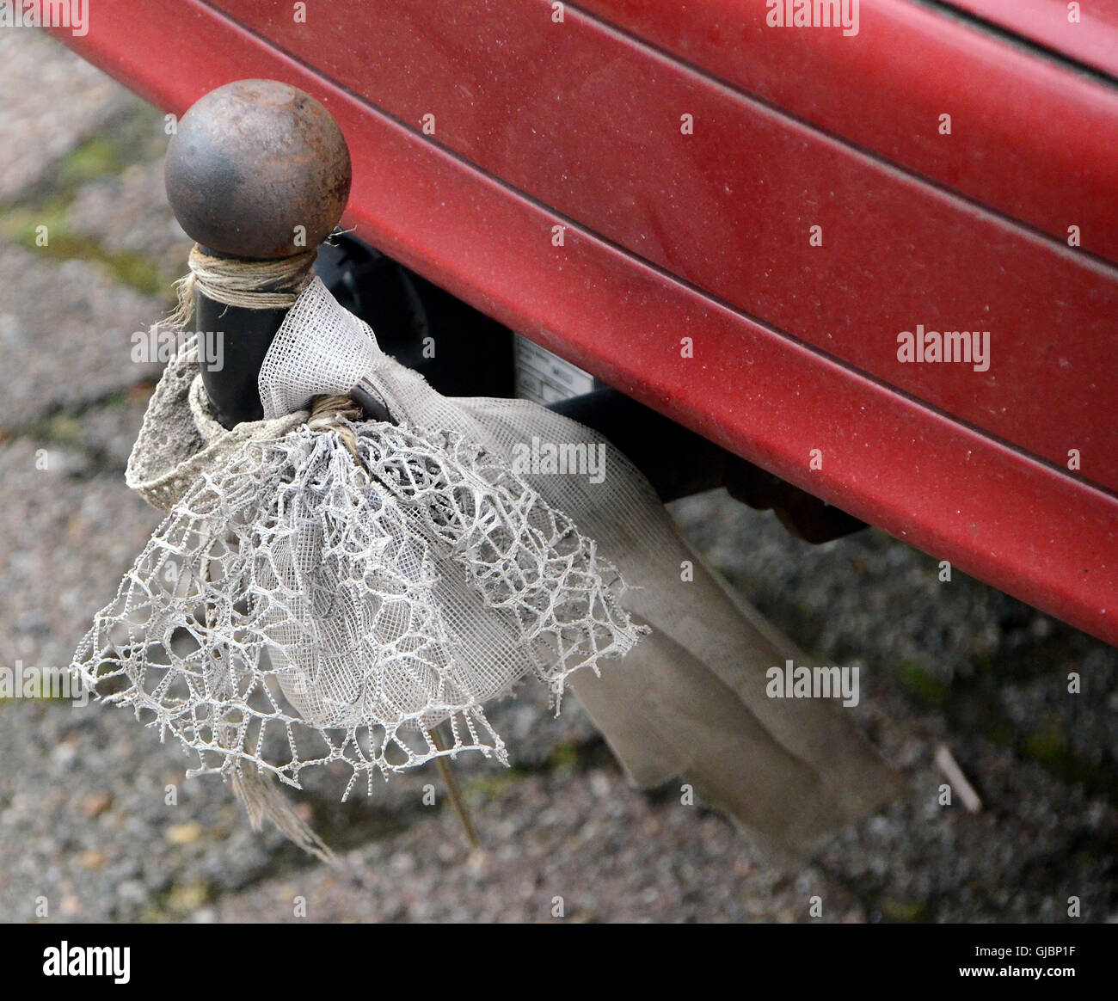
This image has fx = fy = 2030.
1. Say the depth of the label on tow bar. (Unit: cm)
73.4 cm.
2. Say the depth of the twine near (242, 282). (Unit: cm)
55.9 cm.
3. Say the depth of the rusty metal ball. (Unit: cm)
53.0 cm.
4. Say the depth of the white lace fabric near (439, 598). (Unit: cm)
59.5 cm.
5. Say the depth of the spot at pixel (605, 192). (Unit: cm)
61.0 cm.
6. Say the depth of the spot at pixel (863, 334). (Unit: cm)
57.8 cm.
